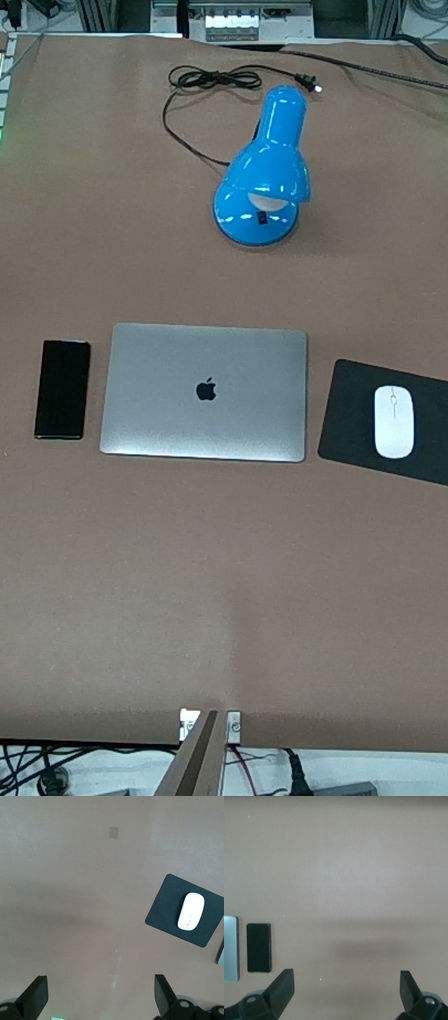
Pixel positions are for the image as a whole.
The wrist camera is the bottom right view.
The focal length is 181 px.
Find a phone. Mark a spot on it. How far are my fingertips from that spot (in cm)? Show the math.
Where the fingertips would meet: at (349, 974), depth ~ 16.4 cm
Phone: at (259, 947), depth ~ 55.8 cm
Ahead = object depth - fingertip depth = 55.8 - 16.4 = 39.4 cm
Right of the fingertips ~ -30.4 cm
Down from the fingertips ~ 6.1 cm
Total distance = sqrt(ahead**2 + right**2 + down**2) = sqrt(39.4**2 + (-30.4)**2 + 6.1**2) = 50.1 cm
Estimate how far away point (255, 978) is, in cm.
57.4
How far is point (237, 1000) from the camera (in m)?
0.577
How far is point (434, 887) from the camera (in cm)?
55.5
